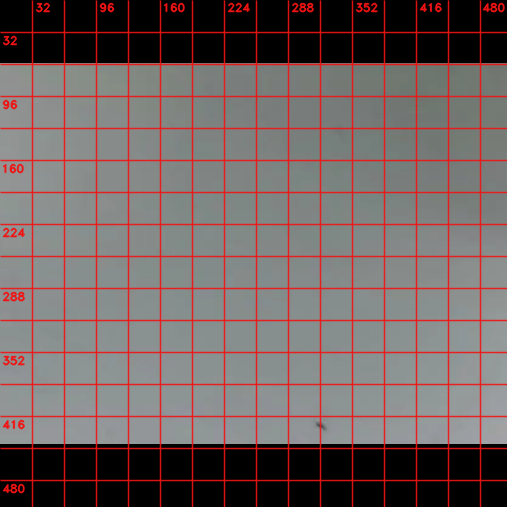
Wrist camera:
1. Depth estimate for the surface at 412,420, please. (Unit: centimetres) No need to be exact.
I'd estimate 21 centimetres.
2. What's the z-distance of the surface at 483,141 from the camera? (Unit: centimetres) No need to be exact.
Roughly 20 centimetres.
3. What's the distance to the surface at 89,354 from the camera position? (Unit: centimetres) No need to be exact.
21 centimetres or so.
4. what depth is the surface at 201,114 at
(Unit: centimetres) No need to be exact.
Somewhere near 20 centimetres.
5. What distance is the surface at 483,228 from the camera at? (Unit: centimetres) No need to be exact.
20 centimetres from the camera.
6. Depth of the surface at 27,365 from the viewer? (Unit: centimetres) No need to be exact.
It's roughly 21 centimetres from the lens.
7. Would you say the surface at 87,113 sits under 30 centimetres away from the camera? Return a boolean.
True
